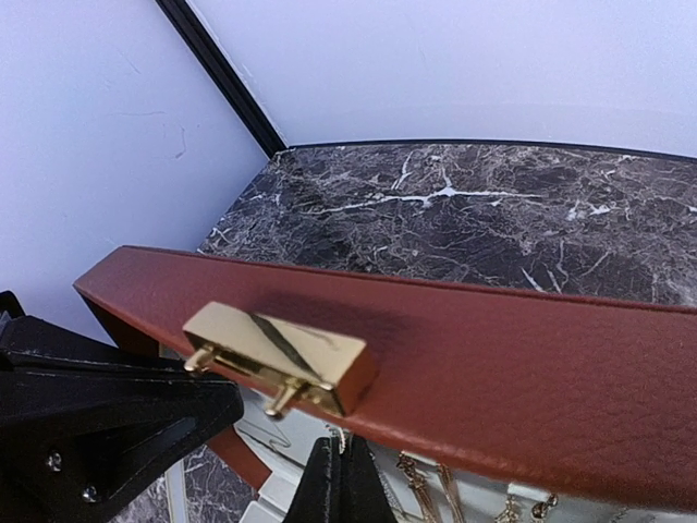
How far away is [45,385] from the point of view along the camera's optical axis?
7.7 cm

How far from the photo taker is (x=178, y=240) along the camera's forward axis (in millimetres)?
579

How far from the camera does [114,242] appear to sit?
0.49 m

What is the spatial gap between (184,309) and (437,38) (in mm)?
401

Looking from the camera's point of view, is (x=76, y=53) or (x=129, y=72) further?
(x=129, y=72)

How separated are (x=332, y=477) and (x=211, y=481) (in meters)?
0.28

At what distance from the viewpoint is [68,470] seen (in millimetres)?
80

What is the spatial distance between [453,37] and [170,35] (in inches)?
17.59

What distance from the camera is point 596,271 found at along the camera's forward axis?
249 millimetres

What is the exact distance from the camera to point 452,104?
1.366 feet

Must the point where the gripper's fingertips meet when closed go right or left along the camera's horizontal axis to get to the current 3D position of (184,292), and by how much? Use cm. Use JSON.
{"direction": "left", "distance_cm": 4.1}

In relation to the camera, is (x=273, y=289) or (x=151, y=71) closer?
(x=273, y=289)

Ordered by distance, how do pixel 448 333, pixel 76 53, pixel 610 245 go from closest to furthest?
pixel 448 333
pixel 610 245
pixel 76 53

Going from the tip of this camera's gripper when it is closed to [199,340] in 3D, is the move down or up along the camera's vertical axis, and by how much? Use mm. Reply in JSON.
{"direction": "up", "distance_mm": 39}

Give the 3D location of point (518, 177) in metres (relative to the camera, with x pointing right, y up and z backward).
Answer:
(0.186, 0.088, -0.349)

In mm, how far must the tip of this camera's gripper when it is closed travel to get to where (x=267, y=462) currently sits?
134

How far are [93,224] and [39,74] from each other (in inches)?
9.39

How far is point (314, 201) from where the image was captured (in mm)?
484

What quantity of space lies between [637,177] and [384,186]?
0.935ft

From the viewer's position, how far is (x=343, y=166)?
19.91 inches

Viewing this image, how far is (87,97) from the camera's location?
1.378ft

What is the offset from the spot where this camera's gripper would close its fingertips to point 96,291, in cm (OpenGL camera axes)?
(-8.6, 4.2, -2.0)

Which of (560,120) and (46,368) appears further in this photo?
(560,120)

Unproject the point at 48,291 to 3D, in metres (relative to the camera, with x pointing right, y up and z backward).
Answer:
(-0.414, -0.041, -0.421)

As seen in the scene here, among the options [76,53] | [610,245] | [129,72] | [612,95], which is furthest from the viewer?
[129,72]

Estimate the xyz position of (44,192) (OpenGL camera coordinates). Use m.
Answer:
(-0.408, 0.097, -0.400)

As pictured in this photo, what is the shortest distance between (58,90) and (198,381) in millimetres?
528
